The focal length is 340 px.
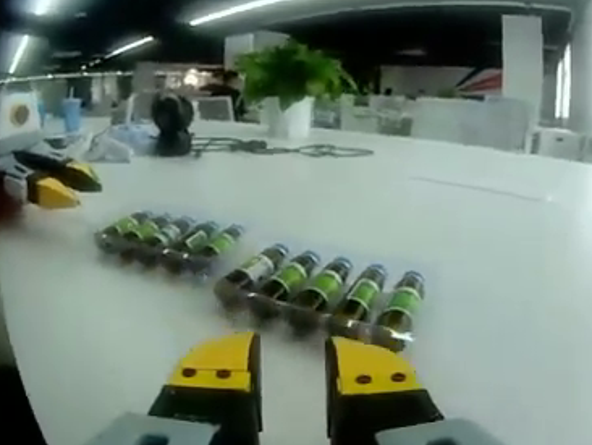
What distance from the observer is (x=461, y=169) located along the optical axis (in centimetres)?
61.7

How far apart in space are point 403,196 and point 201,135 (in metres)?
0.858

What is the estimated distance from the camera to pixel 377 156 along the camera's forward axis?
0.740 meters

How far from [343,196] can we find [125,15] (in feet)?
20.110

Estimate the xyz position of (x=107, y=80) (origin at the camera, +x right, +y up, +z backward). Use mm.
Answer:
(-3359, 2379, -4965)

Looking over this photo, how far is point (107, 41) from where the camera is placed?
15.531 feet

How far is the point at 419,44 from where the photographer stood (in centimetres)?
452.8

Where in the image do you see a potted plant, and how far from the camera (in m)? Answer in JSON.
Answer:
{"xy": [288, 81], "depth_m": 0.929}

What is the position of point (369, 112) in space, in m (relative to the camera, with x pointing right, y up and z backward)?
(0.920, 1.353, -4.017)

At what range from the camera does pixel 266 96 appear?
3.189 feet

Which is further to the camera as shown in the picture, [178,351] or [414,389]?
[178,351]

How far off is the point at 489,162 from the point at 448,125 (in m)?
0.880

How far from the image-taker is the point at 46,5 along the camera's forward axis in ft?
11.497

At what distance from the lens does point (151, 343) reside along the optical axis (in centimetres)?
16.4

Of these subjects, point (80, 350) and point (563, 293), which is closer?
point (80, 350)

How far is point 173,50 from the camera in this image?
526.1cm

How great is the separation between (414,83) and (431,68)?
356mm

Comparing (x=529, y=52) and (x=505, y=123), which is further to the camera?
(x=529, y=52)
